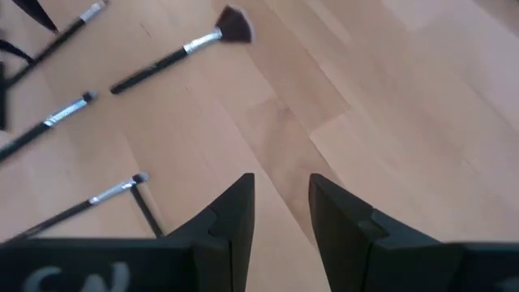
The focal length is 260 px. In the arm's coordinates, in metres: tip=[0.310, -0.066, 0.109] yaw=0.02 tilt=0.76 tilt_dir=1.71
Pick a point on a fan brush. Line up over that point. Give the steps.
Fan brush: at (182, 53)
Spot straight below the gripper: (286, 222)
Error right in the picture ≈ -0.095 m
Error up in the picture ≈ 0.161 m
Picture right, in the arm's axes = (cos(yaw), sin(yaw)) = (cos(0.02), sin(0.02)) = (1.000, 0.020)
Picture up, in the arm's axes = (-sin(yaw), cos(yaw)) = (-0.020, 1.000)
Move = error right × picture right + error up × picture up = -0.095 × (1.000, 0.020) + 0.161 × (-0.020, 1.000) = (-0.098, 0.159) m
Target = tip + move = (0.310, -0.066) + (-0.098, 0.159) = (0.212, 0.093) m
Distance to move = √((-0.098)² + 0.159²) = 0.187 m
Lined up to begin with (within 0.02 m)? 0.187 ≥ 0.02, so no
